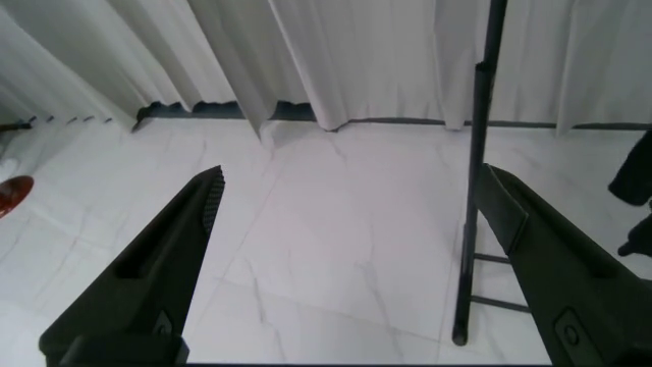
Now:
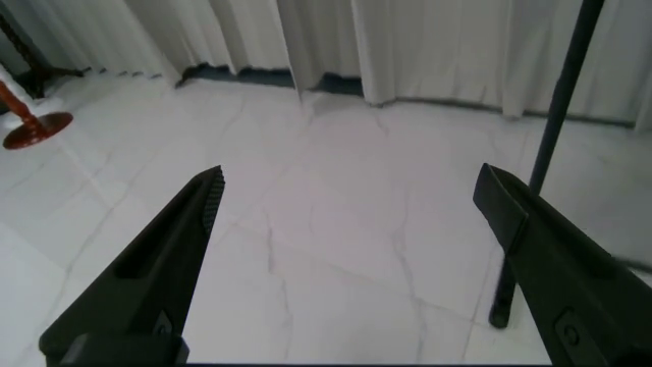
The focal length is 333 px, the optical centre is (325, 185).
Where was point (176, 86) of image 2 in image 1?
[133, 129]
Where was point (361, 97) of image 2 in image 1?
[315, 123]
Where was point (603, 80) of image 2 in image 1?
[526, 90]
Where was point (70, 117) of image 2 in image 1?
[31, 180]
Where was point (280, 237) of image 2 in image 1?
[265, 285]
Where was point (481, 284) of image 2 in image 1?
[442, 305]
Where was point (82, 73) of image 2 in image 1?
[28, 125]
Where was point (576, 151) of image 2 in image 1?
[511, 158]
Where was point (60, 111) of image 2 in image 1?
[18, 175]
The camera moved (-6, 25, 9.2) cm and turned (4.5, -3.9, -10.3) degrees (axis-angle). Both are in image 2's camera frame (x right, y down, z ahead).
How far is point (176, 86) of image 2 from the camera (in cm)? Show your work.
In image 1: (133, 129)
Lens distortion: small
With the camera's turn undone = (133, 129) rotated by (-4.5, 3.9, 10.3) degrees = (174, 127)
Parallax in y = 127 − 86 = 41 px
Pixels from centre = 127 − 185 = -58 px
Depth = (focal length × move down − pixels from centre × move ahead) / parallax = (333 × 25 − (-58) × 9.2) / 41 = (8325 − (-533.6)) / 41 = 8858.6 / 41 = 216.1 cm
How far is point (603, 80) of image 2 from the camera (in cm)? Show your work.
In image 1: (526, 90)
Lens distortion: small
With the camera's turn undone = (526, 90) rotated by (-4.5, 3.9, 10.3) degrees = (567, 154)
Parallax in y = 154 − 80 = 74 px
Pixels from centre = 154 − 185 = -31 px
Depth = (focal length × move down − pixels from centre × move ahead) / parallax = (333 × 25 − (-31) × 9.2) / 74 = (8325 − (-285.2)) / 74 = 8610.2 / 74 = 116.4 cm
